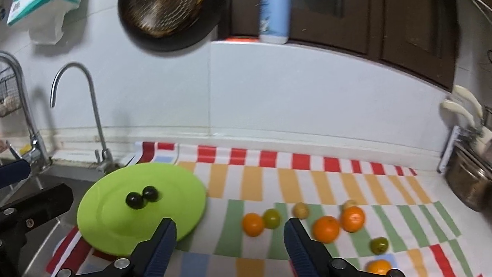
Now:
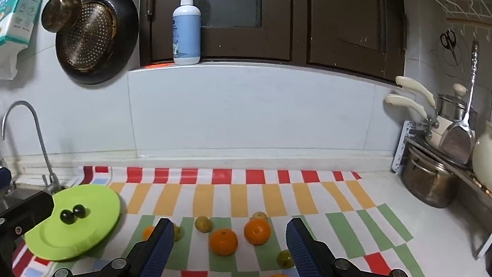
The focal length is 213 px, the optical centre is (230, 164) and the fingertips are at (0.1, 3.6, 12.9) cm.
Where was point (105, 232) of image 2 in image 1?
[194, 219]
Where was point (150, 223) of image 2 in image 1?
[242, 209]
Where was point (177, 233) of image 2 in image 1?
[272, 221]
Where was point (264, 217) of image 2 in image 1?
[356, 205]
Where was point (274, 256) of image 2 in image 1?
[366, 243]
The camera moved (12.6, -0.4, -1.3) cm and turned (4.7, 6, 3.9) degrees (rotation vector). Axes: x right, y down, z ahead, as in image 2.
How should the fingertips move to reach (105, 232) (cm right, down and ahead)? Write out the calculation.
Same point in image 1: (194, 219)
Lens distortion: too large to triangulate
Depth by eye ≈ 28.5 cm
Right of the camera ≈ -20.0 cm
Down from the camera ≈ 10.9 cm
Offset = (right, down, depth) - fingertips = (-20.0, 10.9, 28.5) - (0.1, 3.6, 12.9) = (-20.1, 7.3, 15.6) cm
Between the fingers? no
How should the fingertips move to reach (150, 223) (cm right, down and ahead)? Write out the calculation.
Same point in image 1: (242, 209)
Lens distortion: too large to triangulate
Depth by eye ≈ 34.2 cm
Right of the camera ≈ -13.8 cm
Down from the camera ≈ 10.3 cm
Offset = (right, down, depth) - fingertips = (-13.8, 10.3, 34.2) - (0.1, 3.6, 12.9) = (-13.9, 6.7, 21.3) cm
Between the fingers? no
